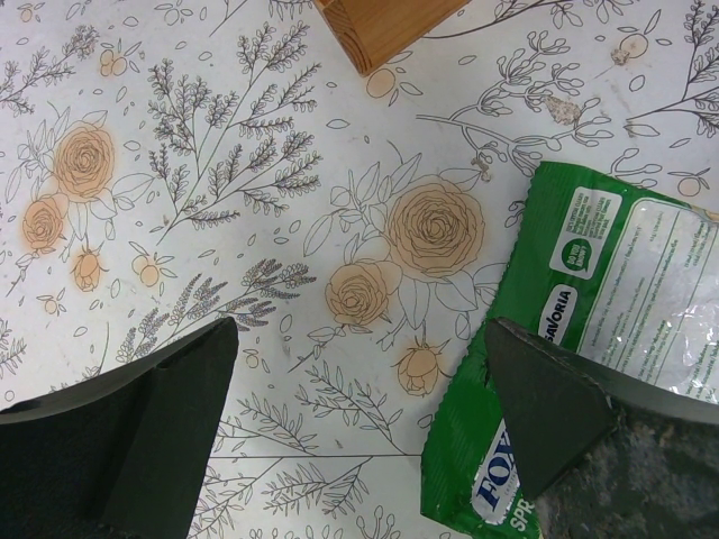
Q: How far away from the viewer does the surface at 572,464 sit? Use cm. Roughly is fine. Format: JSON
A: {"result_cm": 9}
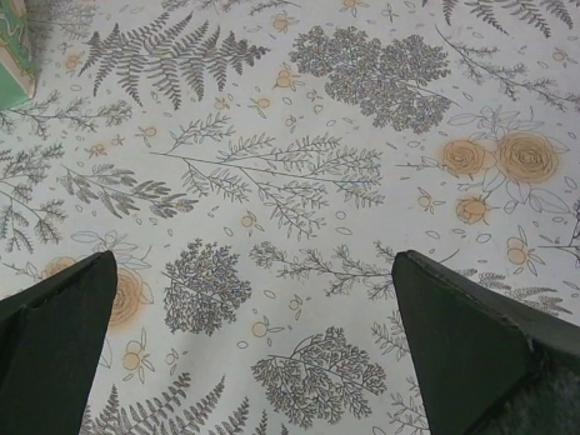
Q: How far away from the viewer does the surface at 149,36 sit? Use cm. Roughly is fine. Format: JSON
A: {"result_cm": 40}
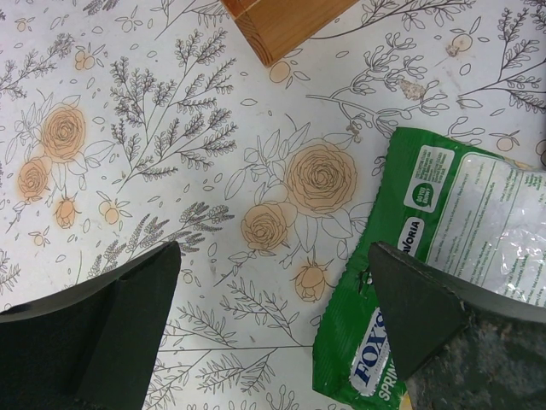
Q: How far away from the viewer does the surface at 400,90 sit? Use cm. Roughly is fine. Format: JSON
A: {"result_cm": 17}
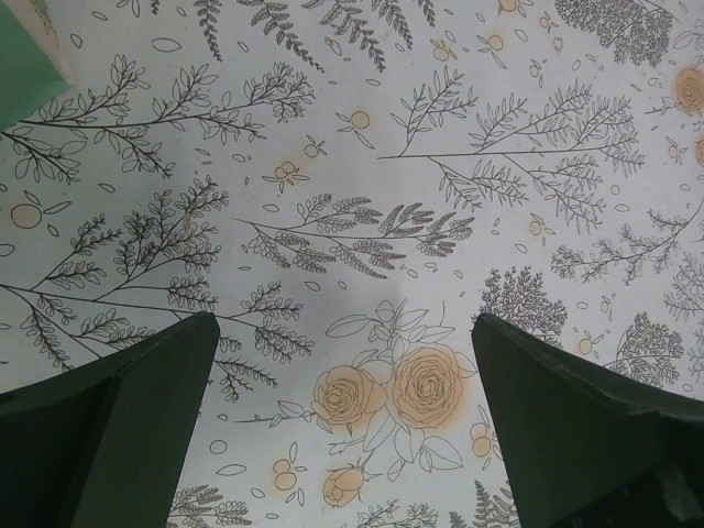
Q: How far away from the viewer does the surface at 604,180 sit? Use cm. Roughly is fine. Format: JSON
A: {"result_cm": 24}
